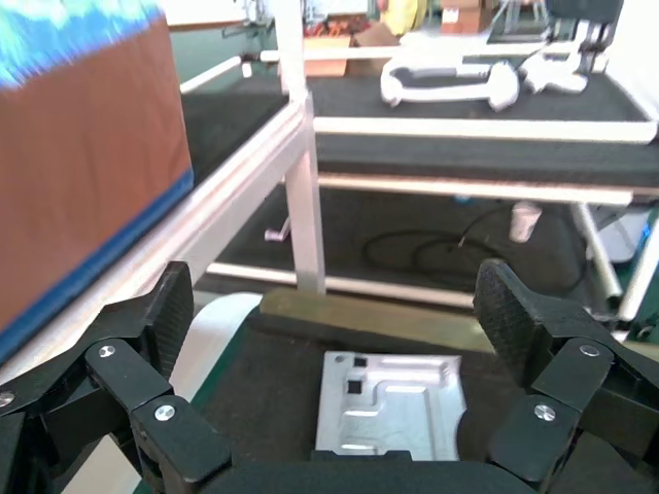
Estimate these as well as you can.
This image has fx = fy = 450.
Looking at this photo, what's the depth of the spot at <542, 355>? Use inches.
5
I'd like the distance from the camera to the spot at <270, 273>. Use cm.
121
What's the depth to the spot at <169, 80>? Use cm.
21
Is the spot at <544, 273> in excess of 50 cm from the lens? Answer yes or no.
Yes.
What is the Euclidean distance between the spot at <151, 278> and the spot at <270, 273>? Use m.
0.99
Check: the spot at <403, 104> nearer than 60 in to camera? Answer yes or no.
Yes.
